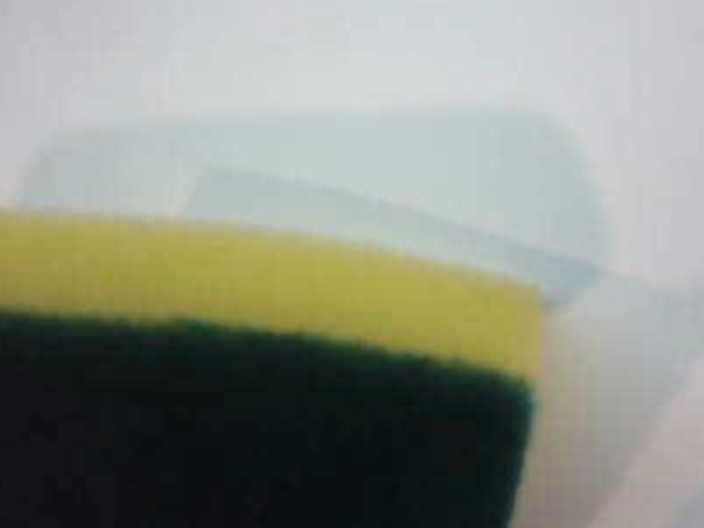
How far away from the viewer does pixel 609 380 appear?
3.64 inches

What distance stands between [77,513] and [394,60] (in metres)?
0.069

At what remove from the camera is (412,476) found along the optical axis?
0.296 ft

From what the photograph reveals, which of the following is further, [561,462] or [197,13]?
[197,13]

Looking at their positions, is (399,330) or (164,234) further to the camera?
(164,234)

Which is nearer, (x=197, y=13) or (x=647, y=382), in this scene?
(x=647, y=382)

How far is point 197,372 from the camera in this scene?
9.2 cm

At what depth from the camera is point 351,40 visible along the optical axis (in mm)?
106

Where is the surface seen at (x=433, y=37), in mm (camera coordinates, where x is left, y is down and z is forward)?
(-10, -29, 102)

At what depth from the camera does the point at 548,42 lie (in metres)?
0.096

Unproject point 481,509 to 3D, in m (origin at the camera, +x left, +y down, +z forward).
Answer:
(-0.015, 0.029, 0.091)

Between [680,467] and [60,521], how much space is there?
7.4 centimetres

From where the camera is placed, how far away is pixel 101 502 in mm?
96

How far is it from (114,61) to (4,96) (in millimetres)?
21

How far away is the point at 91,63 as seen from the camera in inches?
4.83

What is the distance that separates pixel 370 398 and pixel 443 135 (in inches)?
1.39

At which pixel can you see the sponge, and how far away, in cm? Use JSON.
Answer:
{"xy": [185, 452], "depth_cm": 9.3}

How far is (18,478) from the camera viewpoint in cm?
9.8
